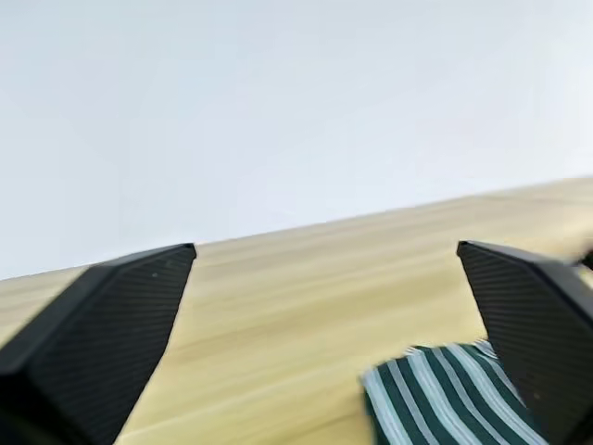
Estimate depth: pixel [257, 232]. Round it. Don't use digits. Sixty-eight centimetres
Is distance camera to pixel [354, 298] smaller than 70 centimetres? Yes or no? Yes
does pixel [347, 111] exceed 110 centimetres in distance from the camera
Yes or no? No
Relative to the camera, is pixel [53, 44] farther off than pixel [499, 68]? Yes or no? No
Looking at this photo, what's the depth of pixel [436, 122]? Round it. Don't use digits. Seventy centimetres
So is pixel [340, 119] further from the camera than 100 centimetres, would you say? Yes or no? No
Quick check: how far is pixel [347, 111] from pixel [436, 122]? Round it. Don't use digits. Twenty-four centimetres
